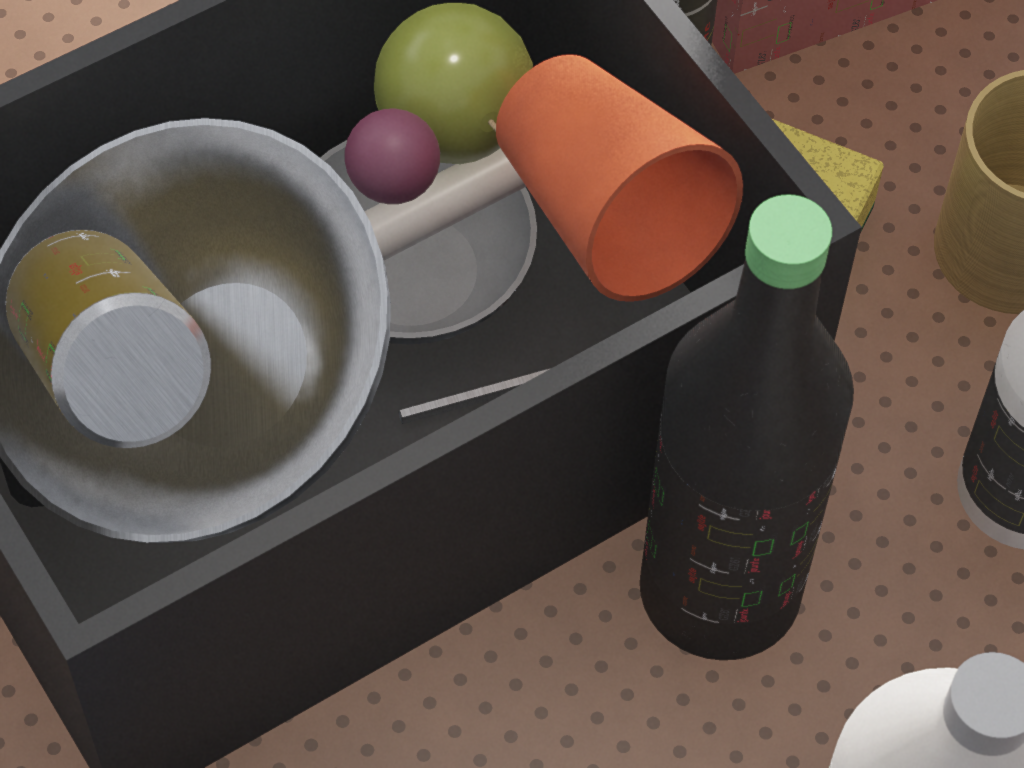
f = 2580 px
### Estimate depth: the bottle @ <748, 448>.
~101.9 centimeters

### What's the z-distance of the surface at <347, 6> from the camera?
~121.4 centimeters

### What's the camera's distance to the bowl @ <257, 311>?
~117.3 centimeters

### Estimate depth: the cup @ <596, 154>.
~109.9 centimeters

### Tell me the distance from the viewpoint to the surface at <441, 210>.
~120.3 centimeters

